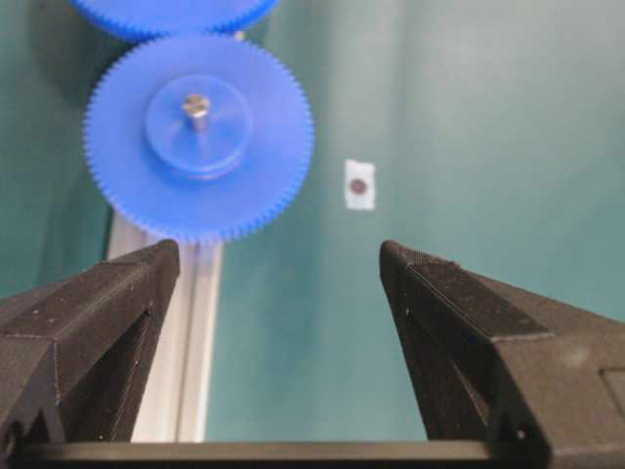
- less depth (the spot at pixel column 276, row 332 vs the spot at pixel column 274, row 39): The spot at pixel column 276, row 332.
- farther-by the spot at pixel column 556, row 51 vs the spot at pixel column 113, row 15: 9 centimeters.
- depth of the spot at pixel column 365, row 88: 42 centimeters.
- true distance the spot at pixel column 276, row 332 to the spot at pixel column 274, row 39: 20 centimeters.
- the spot at pixel column 162, row 383 depth estimate: 34 centimeters.
- the spot at pixel column 556, row 51 ↔ the spot at pixel column 162, row 383 distance: 35 centimeters.
